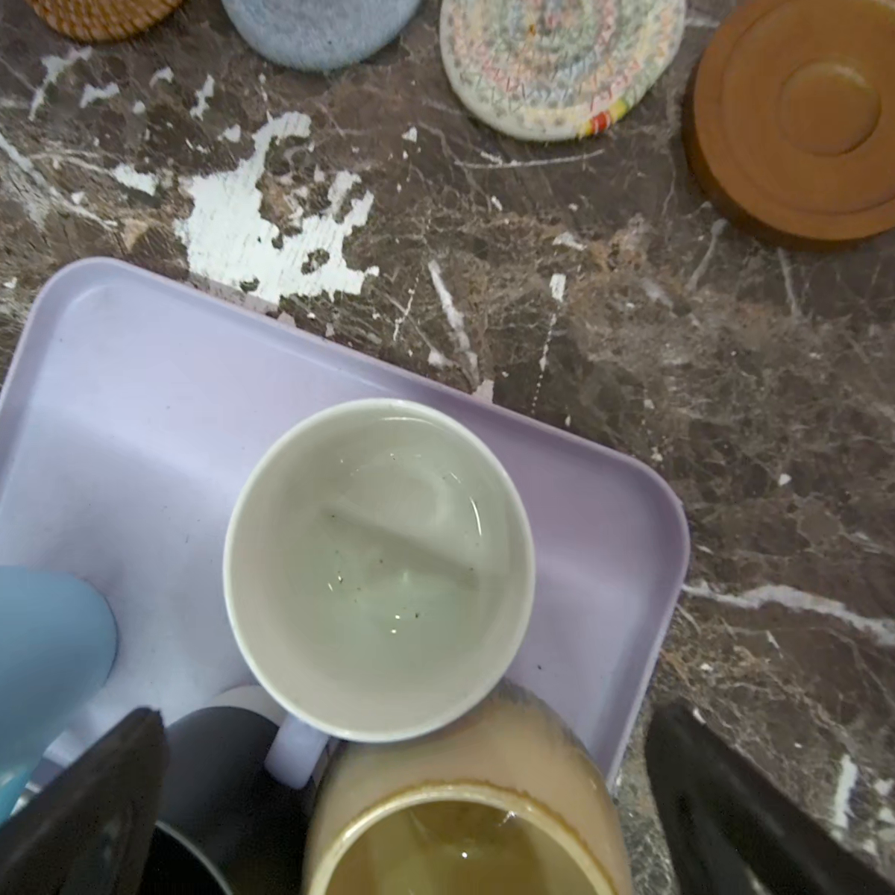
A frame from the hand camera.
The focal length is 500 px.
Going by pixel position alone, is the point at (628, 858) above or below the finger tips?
Below.
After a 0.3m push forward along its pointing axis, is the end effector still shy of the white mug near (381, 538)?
No.
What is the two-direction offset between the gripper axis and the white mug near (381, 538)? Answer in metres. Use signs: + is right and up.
(-0.007, -0.046)
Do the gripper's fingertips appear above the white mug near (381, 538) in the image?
No.
